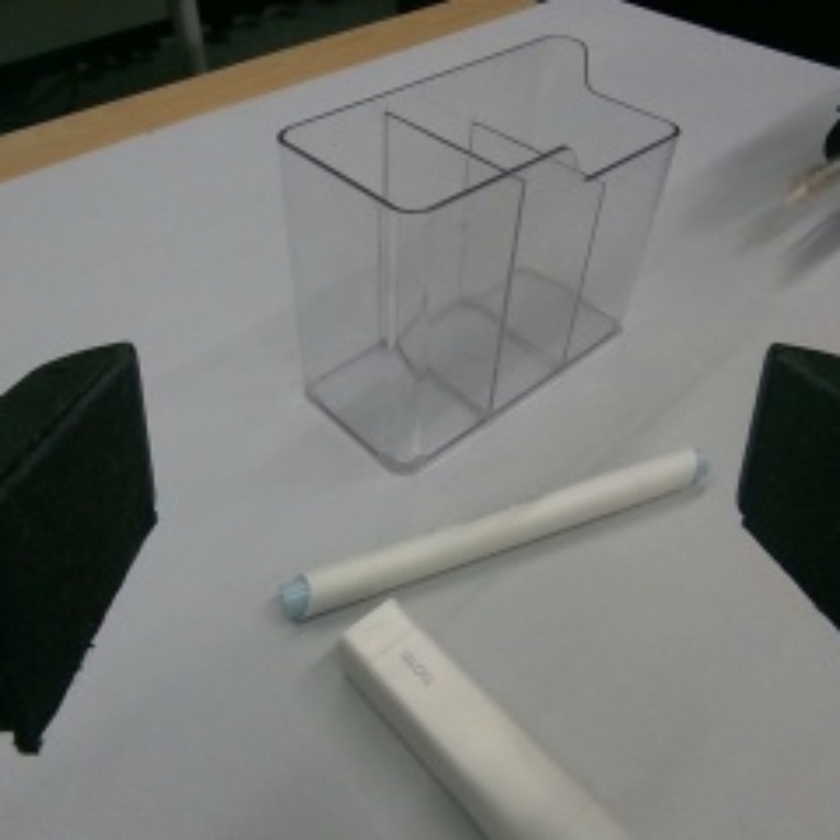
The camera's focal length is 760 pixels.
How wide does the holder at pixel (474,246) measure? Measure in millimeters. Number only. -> 133
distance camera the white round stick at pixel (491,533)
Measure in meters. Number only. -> 0.235
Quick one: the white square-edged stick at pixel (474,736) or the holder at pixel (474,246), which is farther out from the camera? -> holder
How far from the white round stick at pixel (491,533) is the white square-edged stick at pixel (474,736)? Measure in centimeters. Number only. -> 6.9
